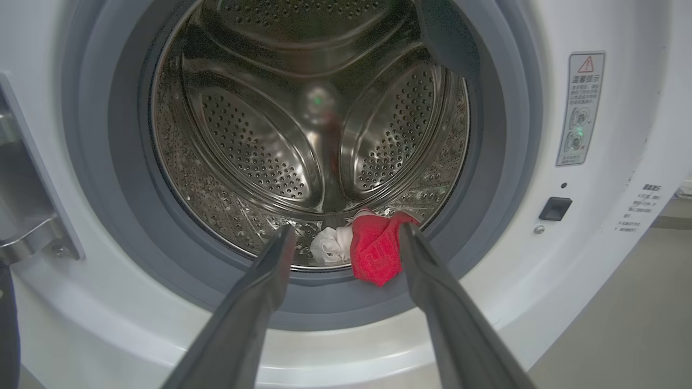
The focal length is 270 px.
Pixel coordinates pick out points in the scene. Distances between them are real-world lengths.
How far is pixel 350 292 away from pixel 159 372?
0.681ft

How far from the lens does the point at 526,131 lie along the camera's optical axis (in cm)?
18.0

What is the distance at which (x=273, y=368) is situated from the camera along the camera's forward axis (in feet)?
0.948

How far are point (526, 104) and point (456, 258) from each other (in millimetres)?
138

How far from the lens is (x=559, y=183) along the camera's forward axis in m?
0.208

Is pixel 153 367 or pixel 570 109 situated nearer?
pixel 570 109

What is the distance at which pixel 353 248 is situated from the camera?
29.9 centimetres

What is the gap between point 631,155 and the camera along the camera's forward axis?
7.24 inches

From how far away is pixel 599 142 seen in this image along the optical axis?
0.628ft

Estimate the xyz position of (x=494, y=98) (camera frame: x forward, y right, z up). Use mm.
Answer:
(179, 102, 63)

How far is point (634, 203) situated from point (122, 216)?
394mm

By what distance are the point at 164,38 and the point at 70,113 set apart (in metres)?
0.072

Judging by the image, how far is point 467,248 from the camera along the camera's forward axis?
23.2cm

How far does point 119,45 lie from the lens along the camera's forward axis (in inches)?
5.34

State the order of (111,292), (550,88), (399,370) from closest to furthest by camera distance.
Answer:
(550,88) → (111,292) → (399,370)

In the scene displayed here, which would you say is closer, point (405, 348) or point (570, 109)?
point (570, 109)

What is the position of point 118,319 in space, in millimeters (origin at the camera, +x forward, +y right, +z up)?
(231, -209, -118)

